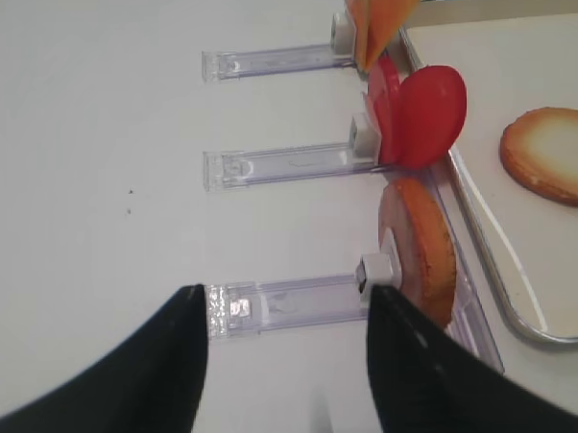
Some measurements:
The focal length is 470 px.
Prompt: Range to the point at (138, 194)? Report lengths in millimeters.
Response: It's 394 millimeters away.

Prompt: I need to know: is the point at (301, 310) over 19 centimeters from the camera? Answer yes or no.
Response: Yes

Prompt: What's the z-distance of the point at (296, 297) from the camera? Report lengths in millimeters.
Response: It's roughly 340 millimeters from the lens.

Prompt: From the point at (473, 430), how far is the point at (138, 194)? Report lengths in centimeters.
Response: Around 36.7 centimeters.

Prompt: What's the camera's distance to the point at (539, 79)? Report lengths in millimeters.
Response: Roughly 452 millimeters.

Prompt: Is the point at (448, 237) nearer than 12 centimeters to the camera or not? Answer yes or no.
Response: No

